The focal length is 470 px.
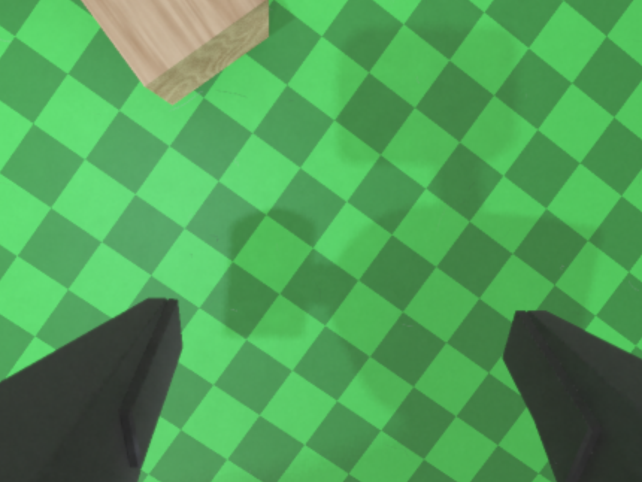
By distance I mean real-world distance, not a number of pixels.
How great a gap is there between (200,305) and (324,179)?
3.17 inches

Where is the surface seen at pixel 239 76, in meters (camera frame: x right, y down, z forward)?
(-0.036, -0.072, 0.201)

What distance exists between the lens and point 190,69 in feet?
0.56

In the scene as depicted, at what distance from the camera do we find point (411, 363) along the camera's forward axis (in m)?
0.23

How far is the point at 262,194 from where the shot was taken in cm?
21.0

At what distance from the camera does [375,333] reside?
8.90 inches

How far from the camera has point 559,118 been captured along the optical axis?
0.22 meters

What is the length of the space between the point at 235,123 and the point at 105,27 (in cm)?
6.7

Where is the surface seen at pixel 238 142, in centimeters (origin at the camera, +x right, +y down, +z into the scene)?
(-3.7, -4.4, 20.6)

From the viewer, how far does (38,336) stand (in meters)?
0.21

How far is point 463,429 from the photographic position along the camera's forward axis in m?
0.24

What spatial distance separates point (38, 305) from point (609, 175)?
0.27 meters

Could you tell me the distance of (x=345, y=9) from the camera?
20.2 centimetres

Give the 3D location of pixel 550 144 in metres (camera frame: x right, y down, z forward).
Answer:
(0.106, -0.045, 0.222)

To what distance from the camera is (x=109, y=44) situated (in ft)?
0.63
